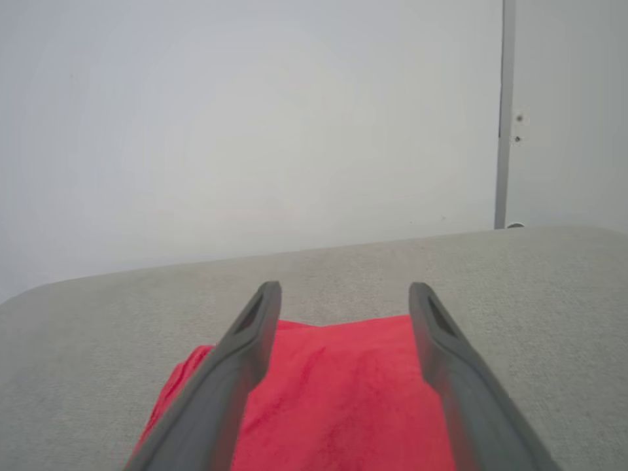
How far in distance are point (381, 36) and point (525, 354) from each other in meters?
0.51

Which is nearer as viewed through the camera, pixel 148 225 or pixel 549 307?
pixel 549 307

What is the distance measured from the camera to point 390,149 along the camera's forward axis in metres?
0.60

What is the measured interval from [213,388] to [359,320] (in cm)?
26.6

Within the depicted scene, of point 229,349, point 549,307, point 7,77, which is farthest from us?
point 7,77

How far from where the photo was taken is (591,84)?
0.51 m

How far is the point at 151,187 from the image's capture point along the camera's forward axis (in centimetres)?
69.4

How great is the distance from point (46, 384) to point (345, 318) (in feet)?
1.07

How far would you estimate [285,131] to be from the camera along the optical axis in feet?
2.01

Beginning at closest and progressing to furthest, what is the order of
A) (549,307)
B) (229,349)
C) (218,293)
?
(229,349) → (549,307) → (218,293)

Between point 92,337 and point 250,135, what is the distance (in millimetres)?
411

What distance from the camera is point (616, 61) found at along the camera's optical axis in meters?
0.49

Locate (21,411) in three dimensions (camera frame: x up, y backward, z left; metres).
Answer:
(-0.176, -0.327, 0.292)

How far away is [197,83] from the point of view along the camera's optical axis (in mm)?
592

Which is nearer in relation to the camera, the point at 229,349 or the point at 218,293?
the point at 229,349

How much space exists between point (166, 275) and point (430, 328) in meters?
0.53

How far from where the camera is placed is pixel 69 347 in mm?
405

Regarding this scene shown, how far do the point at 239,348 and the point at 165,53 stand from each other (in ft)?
2.12

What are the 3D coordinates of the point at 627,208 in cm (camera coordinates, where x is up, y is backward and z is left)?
(5.6, -59.3, -64.5)

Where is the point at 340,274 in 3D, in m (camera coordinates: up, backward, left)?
(-0.051, -0.414, -0.035)

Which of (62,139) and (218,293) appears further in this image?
(62,139)

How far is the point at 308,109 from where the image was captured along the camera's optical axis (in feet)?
1.93

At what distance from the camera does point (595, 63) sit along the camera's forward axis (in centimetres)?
49.7
